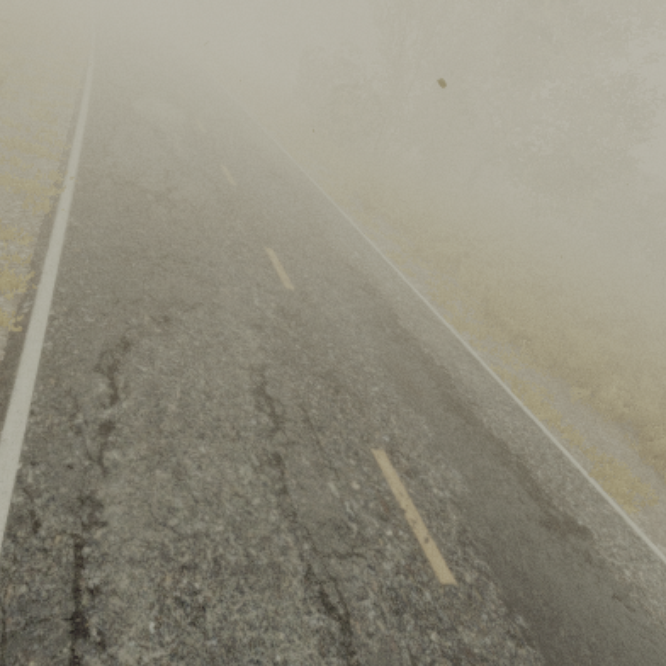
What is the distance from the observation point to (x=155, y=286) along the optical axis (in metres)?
7.18

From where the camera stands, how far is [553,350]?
11.7 metres

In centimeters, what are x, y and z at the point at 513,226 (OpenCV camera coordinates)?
(793, -490, 2474)

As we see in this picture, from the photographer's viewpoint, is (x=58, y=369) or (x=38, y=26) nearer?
(x=58, y=369)

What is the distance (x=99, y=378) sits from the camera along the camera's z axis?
5.31 meters

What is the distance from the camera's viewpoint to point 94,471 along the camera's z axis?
4434mm

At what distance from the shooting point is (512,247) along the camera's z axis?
19.8 meters

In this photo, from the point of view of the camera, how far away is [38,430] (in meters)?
4.52

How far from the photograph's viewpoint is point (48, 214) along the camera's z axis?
25.6 ft

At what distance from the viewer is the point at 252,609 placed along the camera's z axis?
411 cm

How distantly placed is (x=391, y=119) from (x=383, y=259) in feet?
50.4

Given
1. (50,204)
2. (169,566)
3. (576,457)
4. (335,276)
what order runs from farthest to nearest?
(335,276) → (576,457) → (50,204) → (169,566)

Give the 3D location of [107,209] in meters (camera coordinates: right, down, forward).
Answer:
(-3.81, -2.09, 8.61)

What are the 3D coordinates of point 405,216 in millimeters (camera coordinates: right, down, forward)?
(2211, -3748, 17063)

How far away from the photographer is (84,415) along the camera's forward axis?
4854 millimetres

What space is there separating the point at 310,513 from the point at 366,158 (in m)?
23.0

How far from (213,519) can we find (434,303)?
8550 mm

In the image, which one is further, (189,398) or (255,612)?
(189,398)

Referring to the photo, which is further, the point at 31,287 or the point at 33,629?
the point at 31,287

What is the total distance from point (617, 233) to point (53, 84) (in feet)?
94.0

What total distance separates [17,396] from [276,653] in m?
2.95

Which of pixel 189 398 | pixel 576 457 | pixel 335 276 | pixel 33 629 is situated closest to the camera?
pixel 33 629
